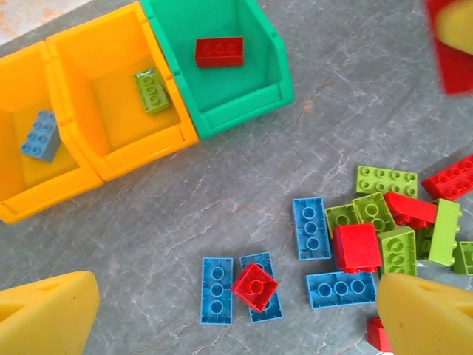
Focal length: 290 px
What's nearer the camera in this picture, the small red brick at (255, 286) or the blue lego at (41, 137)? The small red brick
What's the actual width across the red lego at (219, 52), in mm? 38 mm
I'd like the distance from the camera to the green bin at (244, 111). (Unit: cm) 33 cm
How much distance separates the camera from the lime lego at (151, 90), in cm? 39 cm
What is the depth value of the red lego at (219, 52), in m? 0.38 m
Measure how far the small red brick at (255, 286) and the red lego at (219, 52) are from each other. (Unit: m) 0.29 m
